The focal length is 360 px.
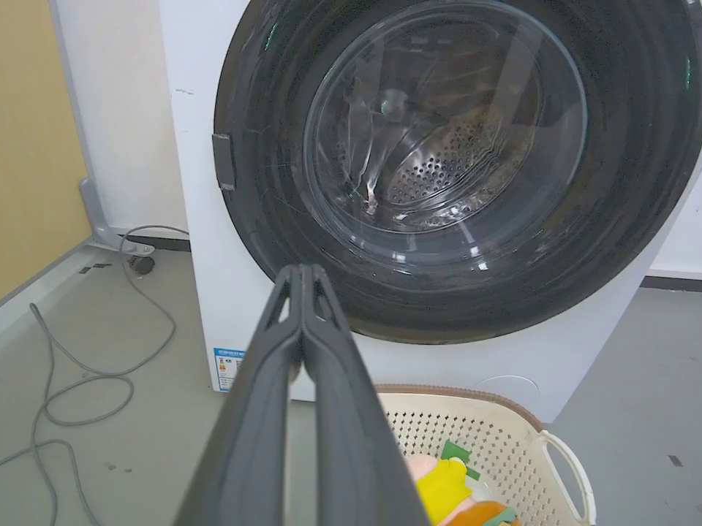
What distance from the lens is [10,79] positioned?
2.196 ft

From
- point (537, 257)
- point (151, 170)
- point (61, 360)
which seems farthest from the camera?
point (151, 170)

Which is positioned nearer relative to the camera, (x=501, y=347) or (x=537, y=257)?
(x=537, y=257)

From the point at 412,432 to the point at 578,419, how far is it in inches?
14.14

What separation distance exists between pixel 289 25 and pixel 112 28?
80.7 cm

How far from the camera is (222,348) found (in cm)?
57.7

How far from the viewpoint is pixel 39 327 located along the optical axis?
0.766m

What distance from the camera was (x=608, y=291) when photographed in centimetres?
50.7

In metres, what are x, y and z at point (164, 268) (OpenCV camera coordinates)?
(-0.557, 0.018, 1.013)

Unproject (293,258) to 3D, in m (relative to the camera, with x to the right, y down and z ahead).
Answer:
(-0.074, -0.005, 0.446)

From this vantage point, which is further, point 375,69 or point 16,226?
point 16,226

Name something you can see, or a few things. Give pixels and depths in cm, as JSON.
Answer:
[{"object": "perforated steel drum", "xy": [437, 169], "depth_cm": 47.4}]

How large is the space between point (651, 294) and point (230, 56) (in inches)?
50.23

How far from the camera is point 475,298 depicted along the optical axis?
480 millimetres

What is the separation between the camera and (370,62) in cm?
38.7

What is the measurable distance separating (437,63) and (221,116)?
0.241m

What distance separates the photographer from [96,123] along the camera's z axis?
906 mm

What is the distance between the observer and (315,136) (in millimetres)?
422
